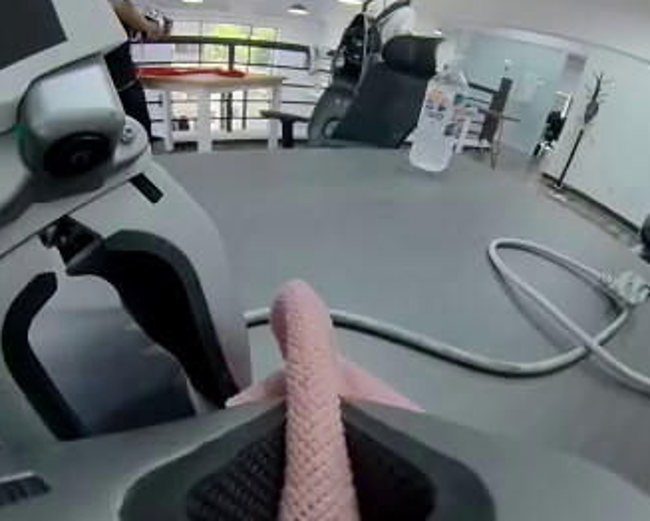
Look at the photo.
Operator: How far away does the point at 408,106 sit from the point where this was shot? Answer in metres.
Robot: About 1.224 metres.
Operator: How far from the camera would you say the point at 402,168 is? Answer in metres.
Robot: It's 0.502 metres away.
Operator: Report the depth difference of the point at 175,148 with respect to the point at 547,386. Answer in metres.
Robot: It's 2.396 metres deeper.
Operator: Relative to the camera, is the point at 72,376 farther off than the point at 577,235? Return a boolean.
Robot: false
